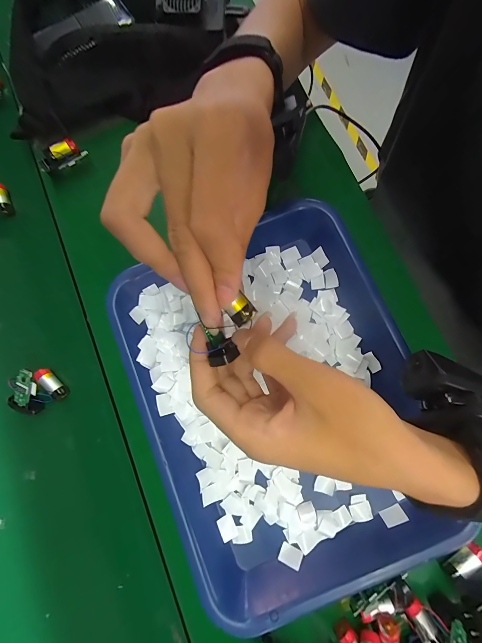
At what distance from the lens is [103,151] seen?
36.0cm

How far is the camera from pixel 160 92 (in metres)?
0.352

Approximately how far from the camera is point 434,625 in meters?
0.244

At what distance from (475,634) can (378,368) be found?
216 millimetres

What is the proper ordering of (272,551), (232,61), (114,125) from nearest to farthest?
(232,61), (272,551), (114,125)

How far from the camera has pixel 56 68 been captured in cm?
31.1

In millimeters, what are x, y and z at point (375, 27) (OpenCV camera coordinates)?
(118, -260, 253)

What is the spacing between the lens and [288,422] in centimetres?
15.1

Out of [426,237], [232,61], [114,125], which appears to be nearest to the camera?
[232,61]

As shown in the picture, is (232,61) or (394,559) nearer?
(232,61)

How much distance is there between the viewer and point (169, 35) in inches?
12.42

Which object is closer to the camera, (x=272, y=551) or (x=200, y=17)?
(x=272, y=551)

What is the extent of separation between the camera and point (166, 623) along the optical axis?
0.268m

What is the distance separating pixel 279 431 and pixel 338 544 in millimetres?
195

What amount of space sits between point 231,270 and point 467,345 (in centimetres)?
31.9

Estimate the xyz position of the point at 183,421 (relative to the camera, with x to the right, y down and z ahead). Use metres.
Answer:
(-0.056, 0.098, 0.281)

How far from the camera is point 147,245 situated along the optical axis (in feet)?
0.465

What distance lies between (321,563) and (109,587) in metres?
0.201

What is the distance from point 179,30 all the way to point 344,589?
22.38 inches

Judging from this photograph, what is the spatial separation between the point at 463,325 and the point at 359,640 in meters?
0.310

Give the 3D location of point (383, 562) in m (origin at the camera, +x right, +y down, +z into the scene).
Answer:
(0.119, 0.201, 0.240)

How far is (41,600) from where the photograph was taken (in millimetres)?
275

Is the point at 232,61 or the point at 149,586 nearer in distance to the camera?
the point at 232,61
